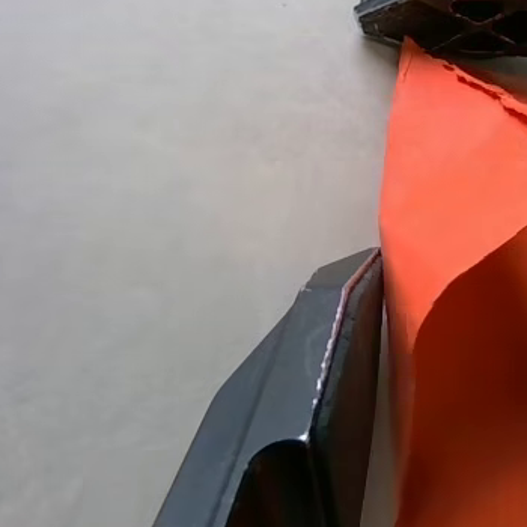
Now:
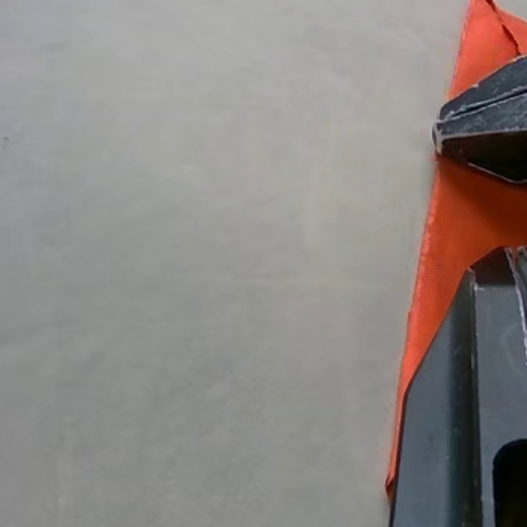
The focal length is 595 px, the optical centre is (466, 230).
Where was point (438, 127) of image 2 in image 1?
moved
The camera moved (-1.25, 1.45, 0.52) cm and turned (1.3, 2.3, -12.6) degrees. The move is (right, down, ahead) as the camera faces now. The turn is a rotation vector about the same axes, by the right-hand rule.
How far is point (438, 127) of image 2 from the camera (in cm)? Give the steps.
In image 1: it moved, so can't triangulate
Estimated depth: about 11.1 cm
